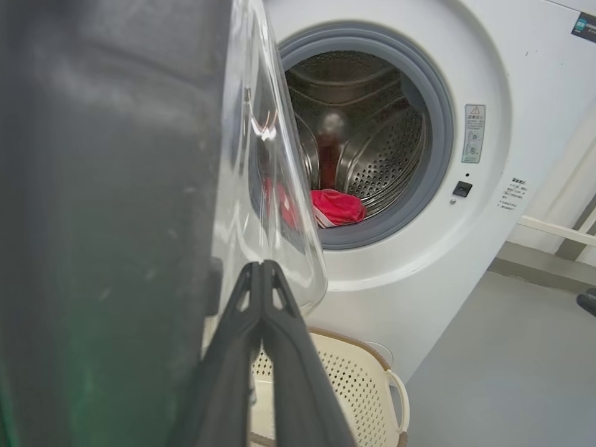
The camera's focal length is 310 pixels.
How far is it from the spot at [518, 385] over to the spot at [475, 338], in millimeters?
149 mm
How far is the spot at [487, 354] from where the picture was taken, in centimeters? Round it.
86 cm
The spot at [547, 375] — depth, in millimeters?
845 mm
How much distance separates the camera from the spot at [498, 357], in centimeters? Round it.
86 cm
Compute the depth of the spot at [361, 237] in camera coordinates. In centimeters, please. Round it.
52 cm
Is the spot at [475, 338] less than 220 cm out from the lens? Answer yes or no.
yes
